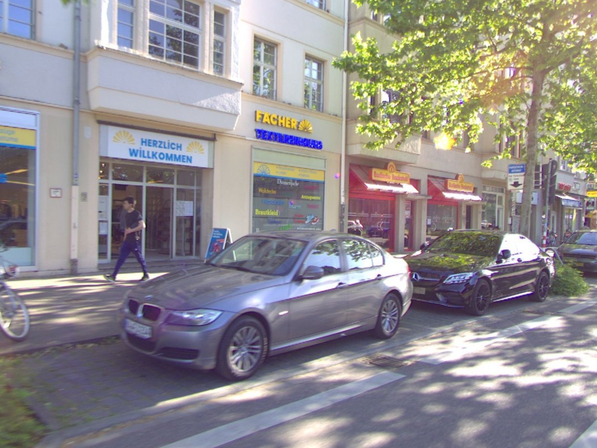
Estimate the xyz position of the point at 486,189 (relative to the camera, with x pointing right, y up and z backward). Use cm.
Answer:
(983, 178, -2658)

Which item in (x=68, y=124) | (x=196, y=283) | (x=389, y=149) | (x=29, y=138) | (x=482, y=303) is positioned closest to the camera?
(x=196, y=283)

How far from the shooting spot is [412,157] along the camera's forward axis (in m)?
19.8

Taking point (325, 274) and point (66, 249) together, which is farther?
point (66, 249)

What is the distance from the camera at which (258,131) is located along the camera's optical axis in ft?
47.0

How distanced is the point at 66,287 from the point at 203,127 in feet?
19.8

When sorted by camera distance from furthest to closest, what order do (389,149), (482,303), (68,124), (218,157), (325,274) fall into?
(389,149) > (218,157) > (68,124) > (482,303) > (325,274)

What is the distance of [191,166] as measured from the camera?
1374 cm

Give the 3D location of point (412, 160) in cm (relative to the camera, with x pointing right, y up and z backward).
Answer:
(459, 251, -2005)

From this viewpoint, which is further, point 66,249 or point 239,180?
point 239,180

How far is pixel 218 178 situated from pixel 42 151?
4899mm

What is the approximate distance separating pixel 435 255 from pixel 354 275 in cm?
365

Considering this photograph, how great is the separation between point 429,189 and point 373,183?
4174 millimetres

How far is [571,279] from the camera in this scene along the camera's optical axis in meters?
12.3

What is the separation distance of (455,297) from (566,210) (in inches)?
1257

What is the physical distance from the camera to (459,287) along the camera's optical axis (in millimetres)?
8390

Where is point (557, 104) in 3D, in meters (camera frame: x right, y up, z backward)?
(7.67, 3.43, -15.27)

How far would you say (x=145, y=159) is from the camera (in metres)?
11.8

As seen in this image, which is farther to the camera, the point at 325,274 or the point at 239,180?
the point at 239,180

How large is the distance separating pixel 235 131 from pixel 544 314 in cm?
885

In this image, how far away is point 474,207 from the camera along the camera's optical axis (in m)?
26.2

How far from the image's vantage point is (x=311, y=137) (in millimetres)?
16126

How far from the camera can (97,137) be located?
10729 millimetres
